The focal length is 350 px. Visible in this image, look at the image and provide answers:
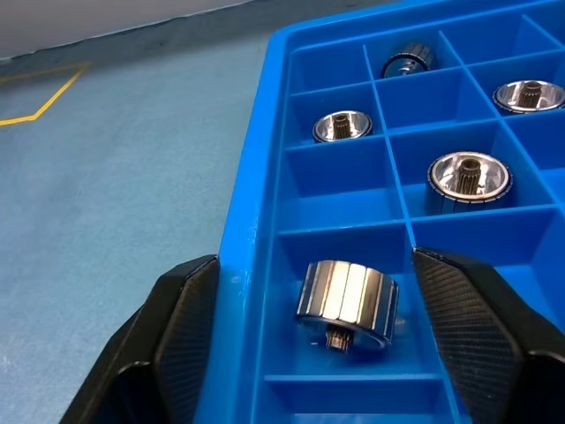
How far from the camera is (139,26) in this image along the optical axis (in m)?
0.560

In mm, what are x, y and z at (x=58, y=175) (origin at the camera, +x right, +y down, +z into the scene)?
(-206, -36, 315)

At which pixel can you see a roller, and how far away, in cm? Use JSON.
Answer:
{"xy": [347, 305], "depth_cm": 11.2}

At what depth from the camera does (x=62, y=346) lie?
0.188 m

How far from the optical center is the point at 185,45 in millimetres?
474

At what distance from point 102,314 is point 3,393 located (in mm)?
56

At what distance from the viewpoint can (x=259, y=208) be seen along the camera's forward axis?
0.414ft

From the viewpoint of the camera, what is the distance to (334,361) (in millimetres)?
129

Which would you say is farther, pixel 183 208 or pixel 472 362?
pixel 183 208

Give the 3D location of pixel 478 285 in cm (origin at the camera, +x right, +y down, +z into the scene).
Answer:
(4.1, 1.5, 7.3)

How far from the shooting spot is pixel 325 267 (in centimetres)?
12.3

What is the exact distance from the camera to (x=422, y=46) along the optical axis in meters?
0.212

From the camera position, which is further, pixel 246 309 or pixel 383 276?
pixel 383 276

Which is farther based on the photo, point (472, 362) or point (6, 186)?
point (6, 186)

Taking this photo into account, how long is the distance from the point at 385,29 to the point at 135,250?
214 millimetres

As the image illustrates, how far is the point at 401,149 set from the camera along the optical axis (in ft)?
0.557

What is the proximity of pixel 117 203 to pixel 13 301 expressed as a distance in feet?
0.300

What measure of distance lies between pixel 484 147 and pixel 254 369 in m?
0.144
